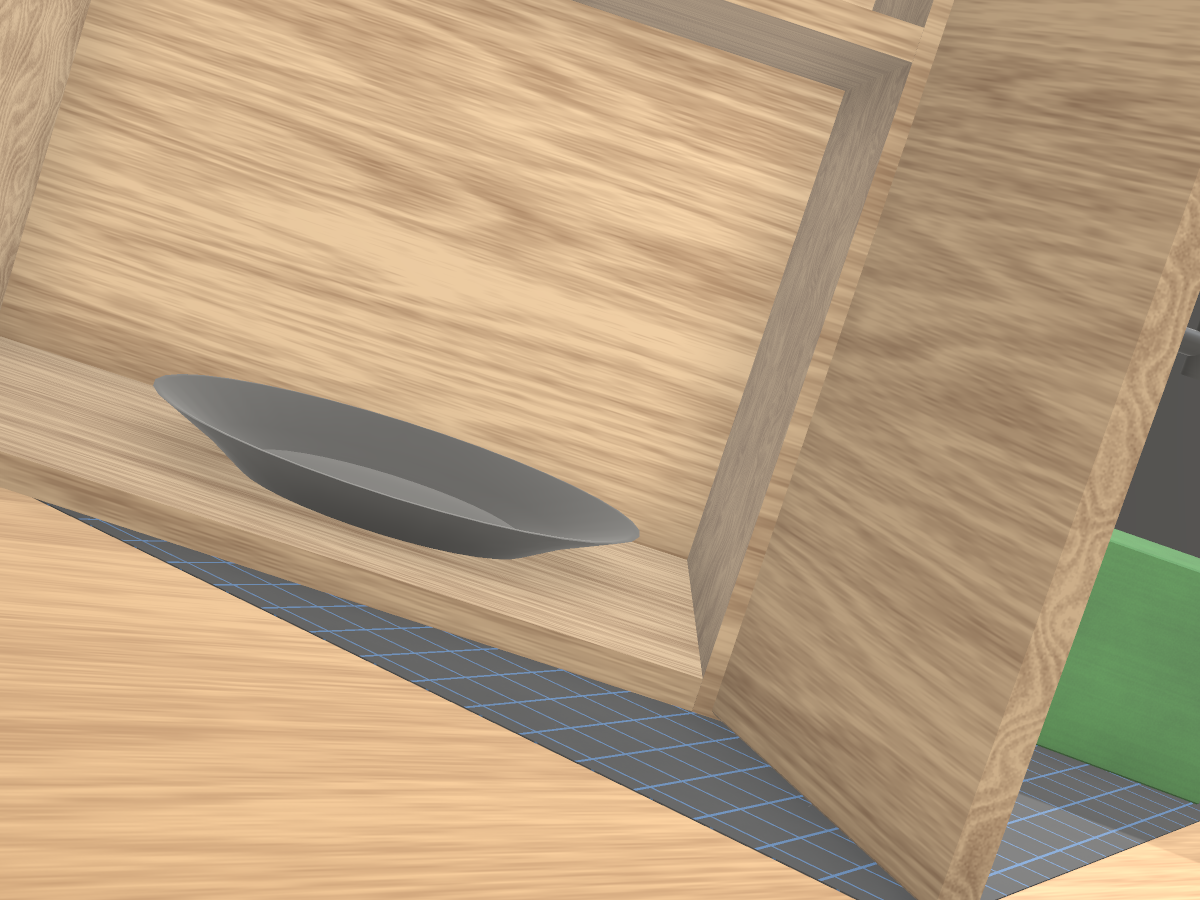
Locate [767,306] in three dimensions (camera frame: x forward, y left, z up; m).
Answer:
(1.066, -0.080, 0.069)

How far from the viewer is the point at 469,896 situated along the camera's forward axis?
55.1 cm

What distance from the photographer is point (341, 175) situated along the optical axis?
106.1 centimetres

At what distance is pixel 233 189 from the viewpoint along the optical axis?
3.488 feet

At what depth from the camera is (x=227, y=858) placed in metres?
0.523

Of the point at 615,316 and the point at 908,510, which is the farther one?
the point at 615,316

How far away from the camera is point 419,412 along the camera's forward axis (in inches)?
42.31

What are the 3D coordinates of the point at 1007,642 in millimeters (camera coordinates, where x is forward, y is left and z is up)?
(657, -120, -57)

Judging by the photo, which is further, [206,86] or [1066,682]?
[206,86]

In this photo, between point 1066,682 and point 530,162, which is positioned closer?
point 1066,682

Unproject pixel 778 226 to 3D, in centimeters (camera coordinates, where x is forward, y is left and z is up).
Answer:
(106.1, -8.5, 10.7)

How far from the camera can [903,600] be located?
717mm

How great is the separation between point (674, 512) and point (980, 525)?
400 mm

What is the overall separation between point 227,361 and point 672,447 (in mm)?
219

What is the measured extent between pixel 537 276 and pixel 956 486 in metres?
0.399

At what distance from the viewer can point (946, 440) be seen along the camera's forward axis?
718 millimetres

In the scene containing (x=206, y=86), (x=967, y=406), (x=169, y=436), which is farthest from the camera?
(x=206, y=86)

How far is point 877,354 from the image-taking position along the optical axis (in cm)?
77.6

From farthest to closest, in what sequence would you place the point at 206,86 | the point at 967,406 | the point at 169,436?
the point at 206,86, the point at 169,436, the point at 967,406

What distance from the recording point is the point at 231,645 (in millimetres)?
710

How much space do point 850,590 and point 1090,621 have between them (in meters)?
0.254

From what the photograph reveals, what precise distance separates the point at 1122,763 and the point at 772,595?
24.9 centimetres

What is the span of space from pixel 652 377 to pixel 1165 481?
3.779 metres
